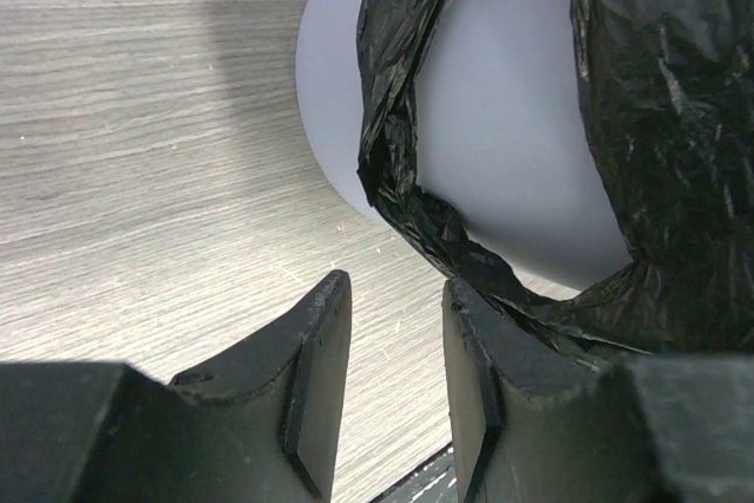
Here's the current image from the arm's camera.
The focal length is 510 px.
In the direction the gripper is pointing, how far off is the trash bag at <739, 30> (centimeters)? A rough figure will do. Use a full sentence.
Projected onto the approach axis, the distance from the fingertips to the trash bag at <739, 30> comes to 1 centimeter.
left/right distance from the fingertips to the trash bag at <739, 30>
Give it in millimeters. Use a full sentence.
The side-to-side move that centers the gripper on the trash bag at <739, 30> is 68 millimeters right.
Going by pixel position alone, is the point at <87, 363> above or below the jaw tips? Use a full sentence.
In the picture, the point at <87, 363> is below the jaw tips.
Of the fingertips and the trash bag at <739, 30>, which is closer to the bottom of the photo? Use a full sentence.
The fingertips are closer to the bottom edge than the trash bag at <739, 30>.
